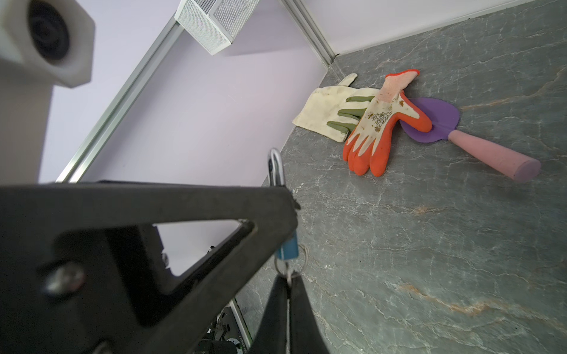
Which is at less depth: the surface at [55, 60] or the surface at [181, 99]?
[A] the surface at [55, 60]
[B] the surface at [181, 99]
A
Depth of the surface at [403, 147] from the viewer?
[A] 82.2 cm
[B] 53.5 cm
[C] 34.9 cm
C
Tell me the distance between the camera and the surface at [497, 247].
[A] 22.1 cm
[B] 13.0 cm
A
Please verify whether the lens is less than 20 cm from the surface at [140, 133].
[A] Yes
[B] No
B
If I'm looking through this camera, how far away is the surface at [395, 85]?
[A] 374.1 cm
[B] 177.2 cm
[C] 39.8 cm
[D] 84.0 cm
C
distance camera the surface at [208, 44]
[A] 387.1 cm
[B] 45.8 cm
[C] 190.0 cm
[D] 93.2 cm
B
